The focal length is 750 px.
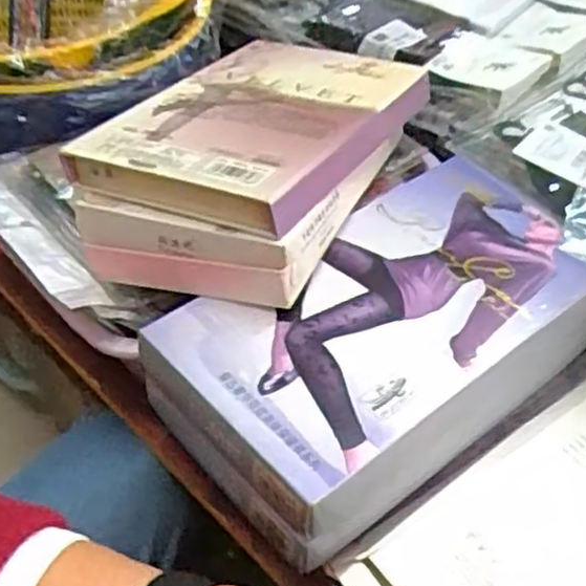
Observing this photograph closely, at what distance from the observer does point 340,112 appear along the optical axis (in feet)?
1.603

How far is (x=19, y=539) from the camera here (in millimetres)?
305

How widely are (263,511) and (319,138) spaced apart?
21.6cm

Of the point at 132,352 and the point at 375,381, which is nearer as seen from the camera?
the point at 375,381

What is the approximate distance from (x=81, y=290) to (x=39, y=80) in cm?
18.3

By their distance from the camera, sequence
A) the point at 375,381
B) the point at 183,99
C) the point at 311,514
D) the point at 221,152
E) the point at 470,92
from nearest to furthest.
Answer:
1. the point at 311,514
2. the point at 375,381
3. the point at 221,152
4. the point at 183,99
5. the point at 470,92

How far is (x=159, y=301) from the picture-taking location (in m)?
0.460

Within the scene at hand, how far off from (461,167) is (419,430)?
0.755 feet

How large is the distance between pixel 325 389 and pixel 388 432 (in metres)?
0.040

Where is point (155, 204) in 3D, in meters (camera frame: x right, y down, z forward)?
(-0.076, -0.048, 0.441)

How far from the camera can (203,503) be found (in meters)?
0.479

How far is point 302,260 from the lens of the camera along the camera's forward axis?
422 millimetres

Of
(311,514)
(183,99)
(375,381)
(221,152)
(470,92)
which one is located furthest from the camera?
(470,92)

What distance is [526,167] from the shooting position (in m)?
0.530

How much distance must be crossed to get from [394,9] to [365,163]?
0.208m

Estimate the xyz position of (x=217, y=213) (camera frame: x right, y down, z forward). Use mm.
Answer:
(-40, -42, 421)

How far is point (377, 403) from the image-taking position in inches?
15.28

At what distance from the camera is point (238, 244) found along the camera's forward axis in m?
0.418

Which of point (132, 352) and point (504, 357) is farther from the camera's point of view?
point (132, 352)

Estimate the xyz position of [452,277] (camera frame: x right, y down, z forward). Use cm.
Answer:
(9.7, -0.9, 45.4)

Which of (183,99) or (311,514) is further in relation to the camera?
(183,99)

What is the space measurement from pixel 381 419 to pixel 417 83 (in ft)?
0.867

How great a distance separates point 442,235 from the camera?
0.481 meters
